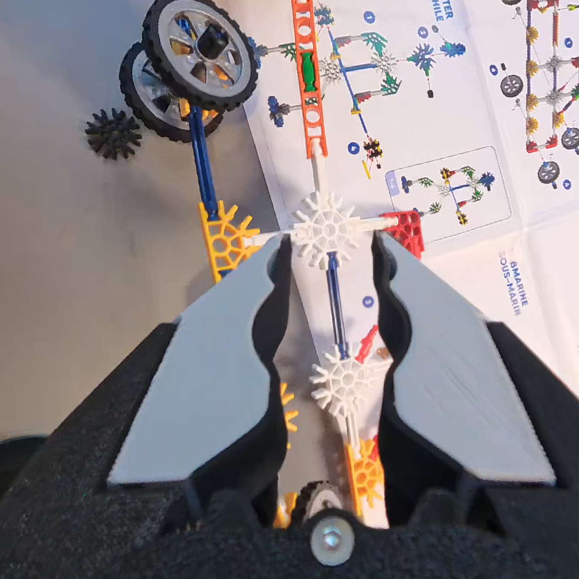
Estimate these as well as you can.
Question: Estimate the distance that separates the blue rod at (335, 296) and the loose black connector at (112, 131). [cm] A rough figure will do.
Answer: 13 centimetres.

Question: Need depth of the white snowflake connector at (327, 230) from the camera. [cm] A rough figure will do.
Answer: 17 centimetres.

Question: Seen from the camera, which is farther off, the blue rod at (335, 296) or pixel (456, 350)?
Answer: The blue rod at (335, 296).

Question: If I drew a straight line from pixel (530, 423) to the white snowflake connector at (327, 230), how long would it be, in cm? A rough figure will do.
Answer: 12 centimetres.

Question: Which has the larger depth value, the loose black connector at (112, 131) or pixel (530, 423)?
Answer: The loose black connector at (112, 131).

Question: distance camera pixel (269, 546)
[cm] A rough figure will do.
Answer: 5 centimetres.

